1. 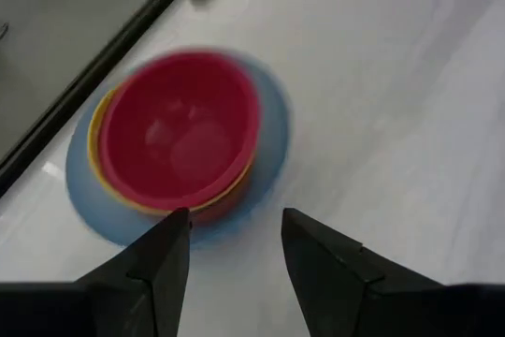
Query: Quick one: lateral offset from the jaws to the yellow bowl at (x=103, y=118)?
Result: 93 mm to the left, more or less.
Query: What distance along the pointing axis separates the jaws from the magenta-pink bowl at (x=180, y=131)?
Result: 135 mm from the fingertips.
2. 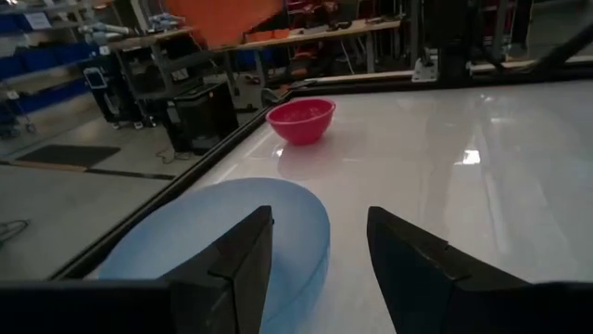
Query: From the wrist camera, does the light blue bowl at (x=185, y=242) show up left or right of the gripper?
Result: Easy: left.
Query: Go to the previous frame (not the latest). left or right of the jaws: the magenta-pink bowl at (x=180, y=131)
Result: Left, I think.
